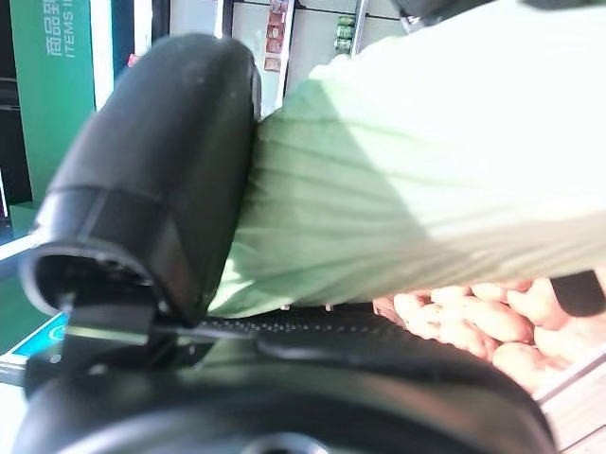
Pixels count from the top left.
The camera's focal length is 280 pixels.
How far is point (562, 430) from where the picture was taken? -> 0.302 metres
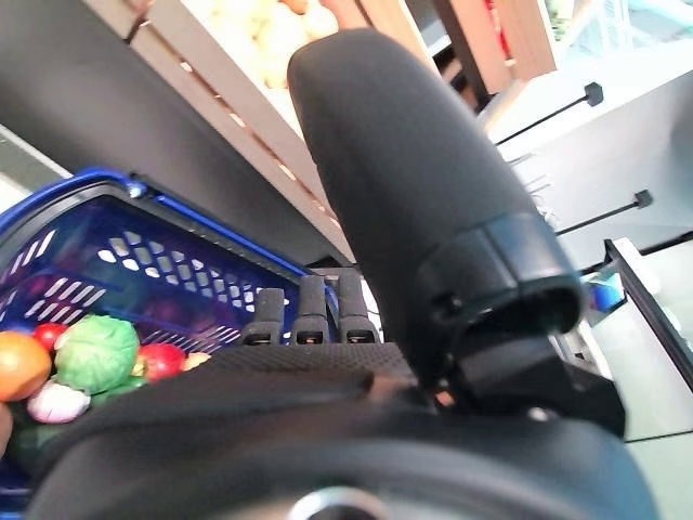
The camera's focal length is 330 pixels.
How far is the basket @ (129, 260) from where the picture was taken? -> 0.409 metres
